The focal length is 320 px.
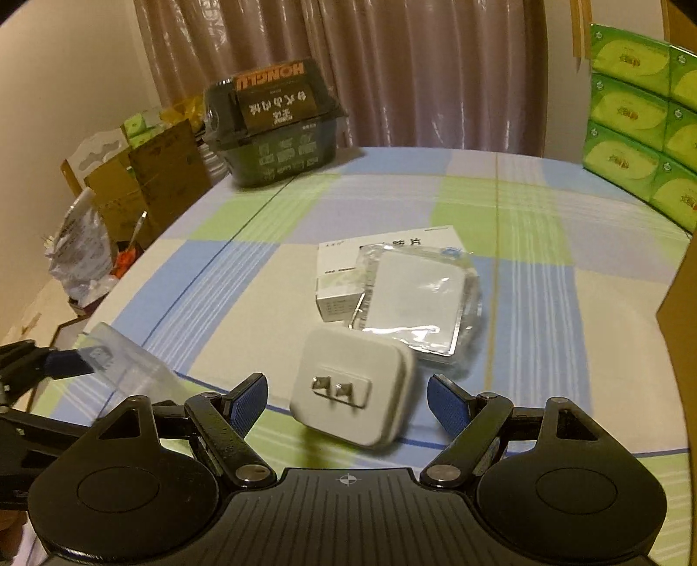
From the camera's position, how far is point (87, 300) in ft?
2.41

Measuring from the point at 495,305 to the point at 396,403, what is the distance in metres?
0.12

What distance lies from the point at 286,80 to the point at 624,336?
1.550 ft

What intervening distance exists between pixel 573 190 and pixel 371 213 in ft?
0.91

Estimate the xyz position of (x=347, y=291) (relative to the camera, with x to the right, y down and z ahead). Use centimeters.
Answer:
(0.1, -0.7, 23.2)

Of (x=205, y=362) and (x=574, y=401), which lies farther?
(x=205, y=362)

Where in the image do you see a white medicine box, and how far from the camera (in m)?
(348, 270), 0.248 m

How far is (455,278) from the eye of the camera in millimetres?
193

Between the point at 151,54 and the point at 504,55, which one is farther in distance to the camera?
the point at 151,54

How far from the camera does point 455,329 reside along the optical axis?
187 mm

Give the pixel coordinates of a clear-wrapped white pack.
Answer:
[417, 296]

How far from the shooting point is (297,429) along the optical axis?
0.19m

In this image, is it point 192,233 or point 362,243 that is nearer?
point 362,243

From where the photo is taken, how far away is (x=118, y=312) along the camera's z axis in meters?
0.30

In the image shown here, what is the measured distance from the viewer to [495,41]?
0.81 m

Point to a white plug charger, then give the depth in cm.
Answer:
[352, 392], 16.1 cm

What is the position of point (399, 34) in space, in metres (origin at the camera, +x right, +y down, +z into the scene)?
(0.204, -1.023, 0.925)

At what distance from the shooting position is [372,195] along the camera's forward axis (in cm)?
38.2

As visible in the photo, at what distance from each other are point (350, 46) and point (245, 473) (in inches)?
54.75

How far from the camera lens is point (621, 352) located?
0.578ft
